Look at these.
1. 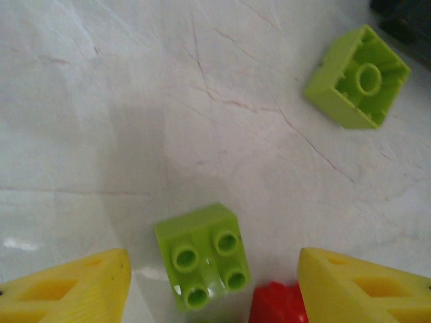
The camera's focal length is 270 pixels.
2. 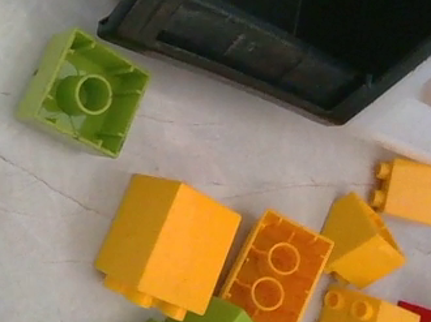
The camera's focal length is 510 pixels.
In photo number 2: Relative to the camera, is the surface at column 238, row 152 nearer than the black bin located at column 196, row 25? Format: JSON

{"estimate": false}

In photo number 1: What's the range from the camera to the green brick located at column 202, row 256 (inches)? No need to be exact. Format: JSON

{"estimate_in": 4}

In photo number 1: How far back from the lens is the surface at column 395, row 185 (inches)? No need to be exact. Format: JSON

{"estimate_in": 6}

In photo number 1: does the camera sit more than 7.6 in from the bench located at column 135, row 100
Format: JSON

{"estimate": false}

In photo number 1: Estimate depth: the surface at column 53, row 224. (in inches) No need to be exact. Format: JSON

{"estimate_in": 4}

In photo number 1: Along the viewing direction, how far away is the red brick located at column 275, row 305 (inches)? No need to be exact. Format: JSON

{"estimate_in": 5}

